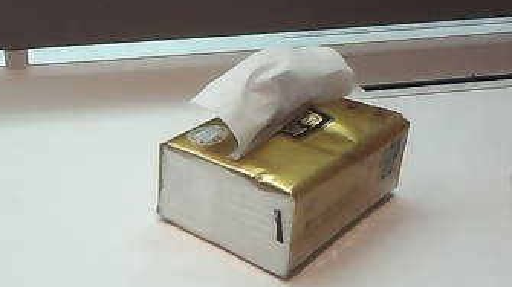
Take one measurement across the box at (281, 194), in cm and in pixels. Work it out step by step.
True span ≈ 16.0 cm
Opposite edges: (160, 214), (398, 176)
Span in the image = √((398 - 160)² + (214 - 176)²) = 241 px
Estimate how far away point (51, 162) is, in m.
0.517
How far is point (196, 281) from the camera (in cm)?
38.8
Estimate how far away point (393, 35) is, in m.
0.790
